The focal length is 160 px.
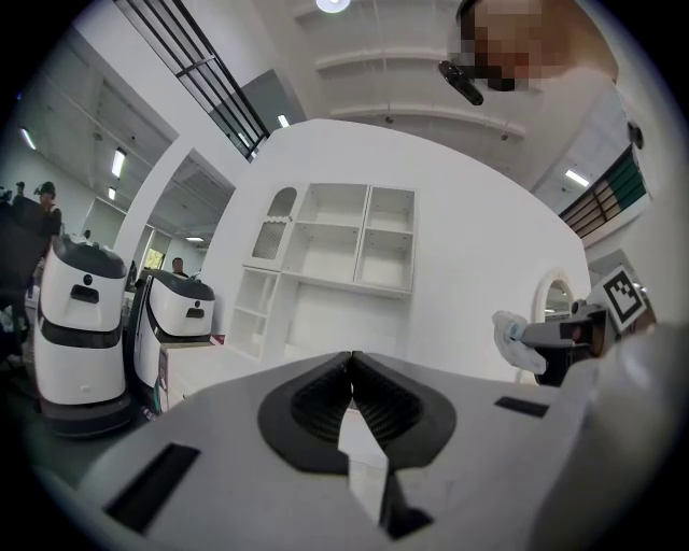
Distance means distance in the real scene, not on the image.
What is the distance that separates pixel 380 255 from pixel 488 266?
2.452ft

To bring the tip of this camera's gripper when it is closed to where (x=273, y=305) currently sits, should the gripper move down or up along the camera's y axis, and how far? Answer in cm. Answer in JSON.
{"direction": "down", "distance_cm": 11.4}

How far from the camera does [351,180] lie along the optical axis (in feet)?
4.271

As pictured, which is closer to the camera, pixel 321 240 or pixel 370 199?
pixel 370 199

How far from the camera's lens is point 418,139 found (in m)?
1.322

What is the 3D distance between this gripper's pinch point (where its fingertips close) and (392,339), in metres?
0.914

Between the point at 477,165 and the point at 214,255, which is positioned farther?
the point at 214,255

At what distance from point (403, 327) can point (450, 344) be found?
31.0 centimetres

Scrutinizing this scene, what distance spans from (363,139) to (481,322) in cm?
198.0

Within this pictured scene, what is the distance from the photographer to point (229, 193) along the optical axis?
72.48 inches

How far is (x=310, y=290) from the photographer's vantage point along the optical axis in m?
1.114

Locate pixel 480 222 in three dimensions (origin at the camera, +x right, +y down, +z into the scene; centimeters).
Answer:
(98.0, -38.4, 98.0)

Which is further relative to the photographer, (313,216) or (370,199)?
(313,216)

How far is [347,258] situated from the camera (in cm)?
107.1

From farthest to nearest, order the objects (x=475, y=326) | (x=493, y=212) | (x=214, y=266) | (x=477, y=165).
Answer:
(x=214, y=266), (x=477, y=165), (x=493, y=212), (x=475, y=326)

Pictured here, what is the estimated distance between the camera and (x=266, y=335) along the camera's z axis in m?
0.772

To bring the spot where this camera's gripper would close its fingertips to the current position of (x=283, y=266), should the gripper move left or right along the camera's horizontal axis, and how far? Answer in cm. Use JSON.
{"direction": "left", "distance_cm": 36.7}

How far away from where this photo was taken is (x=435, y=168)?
1.178 m

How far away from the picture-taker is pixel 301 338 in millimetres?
1034

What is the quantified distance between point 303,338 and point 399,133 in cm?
216.0

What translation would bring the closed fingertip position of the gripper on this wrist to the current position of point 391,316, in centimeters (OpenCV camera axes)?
(25.5, 21.0, 84.7)

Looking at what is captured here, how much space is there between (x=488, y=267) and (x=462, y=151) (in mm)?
4064

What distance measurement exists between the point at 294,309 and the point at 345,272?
0.445 metres

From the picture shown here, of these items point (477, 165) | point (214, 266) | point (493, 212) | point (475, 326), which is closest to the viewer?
point (475, 326)

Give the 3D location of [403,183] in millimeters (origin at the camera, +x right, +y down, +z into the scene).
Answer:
(448, -741, 1193)

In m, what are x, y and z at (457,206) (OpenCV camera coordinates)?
(0.826, -0.517, 1.050)

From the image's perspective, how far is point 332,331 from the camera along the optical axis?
3.301 ft
